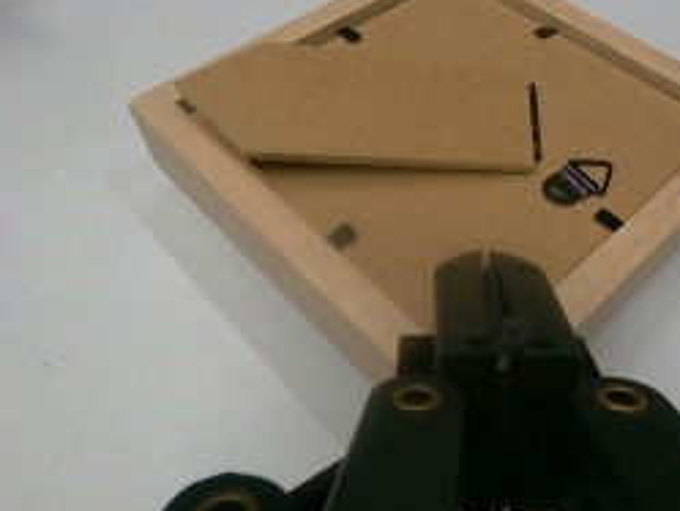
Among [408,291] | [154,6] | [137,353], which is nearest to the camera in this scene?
[408,291]

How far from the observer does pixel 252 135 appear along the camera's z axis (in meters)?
0.14

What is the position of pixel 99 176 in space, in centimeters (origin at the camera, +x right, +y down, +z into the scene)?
(-7.0, -2.3, 18.8)

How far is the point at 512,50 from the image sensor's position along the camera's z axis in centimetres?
16.6

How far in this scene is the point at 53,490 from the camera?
13.2cm

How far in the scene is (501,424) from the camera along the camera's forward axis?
73mm

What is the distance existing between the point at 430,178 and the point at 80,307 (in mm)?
95

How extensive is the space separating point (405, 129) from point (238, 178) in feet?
0.13

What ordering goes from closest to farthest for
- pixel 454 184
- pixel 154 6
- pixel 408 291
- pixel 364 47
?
1. pixel 408 291
2. pixel 454 184
3. pixel 364 47
4. pixel 154 6

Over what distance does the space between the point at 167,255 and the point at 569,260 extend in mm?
107

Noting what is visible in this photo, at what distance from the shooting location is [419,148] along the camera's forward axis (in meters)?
0.13

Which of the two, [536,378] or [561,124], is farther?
[561,124]

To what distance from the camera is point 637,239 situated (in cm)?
10.4

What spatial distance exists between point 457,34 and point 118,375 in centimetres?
12.9

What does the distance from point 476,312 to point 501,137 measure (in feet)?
0.21

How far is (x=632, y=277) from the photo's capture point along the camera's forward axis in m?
0.10

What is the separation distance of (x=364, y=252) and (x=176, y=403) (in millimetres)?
58

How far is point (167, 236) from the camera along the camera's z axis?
172 mm

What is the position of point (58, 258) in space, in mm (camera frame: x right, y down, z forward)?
(-74, 1, 170)

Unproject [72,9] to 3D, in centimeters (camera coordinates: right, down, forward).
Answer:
(-10.0, -9.3, 24.4)

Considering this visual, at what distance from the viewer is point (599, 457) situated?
0.06m

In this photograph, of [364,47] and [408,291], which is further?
[364,47]

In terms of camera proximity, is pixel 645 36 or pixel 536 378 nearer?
pixel 536 378
